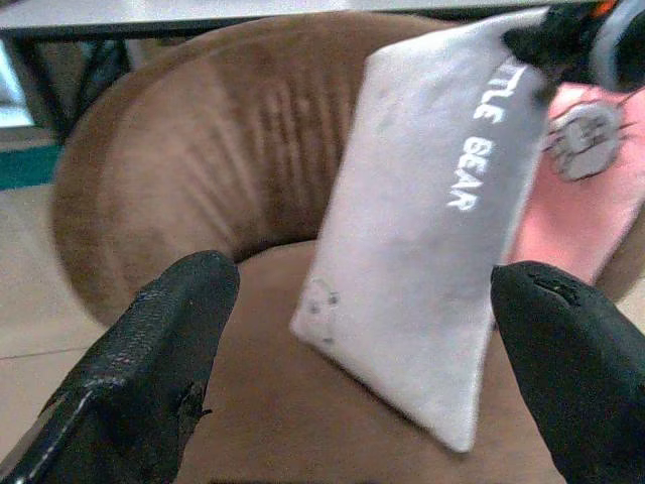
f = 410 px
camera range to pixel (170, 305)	0.07m
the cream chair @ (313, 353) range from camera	cream chair not visible
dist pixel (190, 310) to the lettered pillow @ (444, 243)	0.36m
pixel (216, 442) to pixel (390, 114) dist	0.44m
